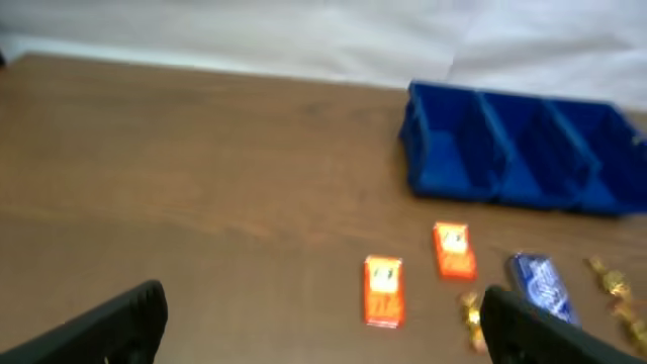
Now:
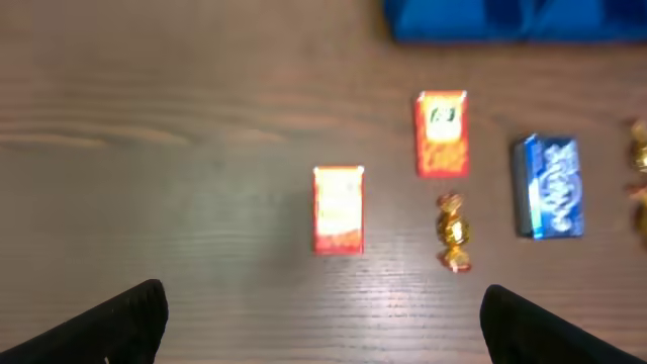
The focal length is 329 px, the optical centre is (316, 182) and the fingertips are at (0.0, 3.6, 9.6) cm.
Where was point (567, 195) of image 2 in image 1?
[556, 296]
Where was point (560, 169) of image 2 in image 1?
[543, 276]
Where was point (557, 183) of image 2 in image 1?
[545, 286]
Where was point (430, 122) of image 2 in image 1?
[444, 240]
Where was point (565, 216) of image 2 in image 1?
[560, 310]
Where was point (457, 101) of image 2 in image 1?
[461, 229]
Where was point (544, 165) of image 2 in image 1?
[531, 273]
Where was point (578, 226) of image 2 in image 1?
[573, 319]
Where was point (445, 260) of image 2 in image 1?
[469, 341]
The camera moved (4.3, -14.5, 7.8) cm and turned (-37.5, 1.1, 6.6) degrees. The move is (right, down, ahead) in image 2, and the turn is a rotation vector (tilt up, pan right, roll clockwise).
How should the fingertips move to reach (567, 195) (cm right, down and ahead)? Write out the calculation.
Same point in image 1: (556, 296)
Lens distortion: small
With the camera's turn undone = (556, 296) rotated by (37.5, -1.1, -6.6) degrees = (550, 44)
Disparity in y = 44 - 195 = -151 px
Pixels from centre = 44 - 182 = -138 px
Depth = (focal length * move down - pixels from centre * move ahead) / disparity = (329 * (-14.5) - (-138) * 7.8) / (-151) = (-4770.5 - (-1076.4)) / (-151) = -3694.1 / (-151) = 24.5 cm
Right of the camera ≈ 19.0 cm
Down from the camera ≈ 1.0 cm
Offset = (right, down, depth) - fingertips = (19.0, 1.0, 24.5) - (0.0, 3.6, 9.6) = (19.0, -2.6, 14.9) cm
Between the fingers? no
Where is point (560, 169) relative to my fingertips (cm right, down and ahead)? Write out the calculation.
Same point in image 1: (543, 276)
Lens distortion: small
With the camera's turn undone = (543, 276) rotated by (37.5, -1.1, -6.6) degrees = (544, 24)
Disparity in y = 24 - 169 = -145 px
Pixels from centre = 24 - 182 = -158 px
Depth = (focal length * move down - pixels from centre * move ahead) / disparity = (329 * (-14.5) - (-158) * 7.8) / (-145) = (-4770.5 - (-1232.4)) / (-145) = -3538.1 / (-145) = 24.4 cm
Right of the camera ≈ 18.3 cm
Down from the camera ≈ -1.0 cm
Offset = (right, down, depth) - fingertips = (18.3, -1.0, 24.4) - (0.0, 3.6, 9.6) = (18.3, -4.6, 14.8) cm
Between the fingers? no
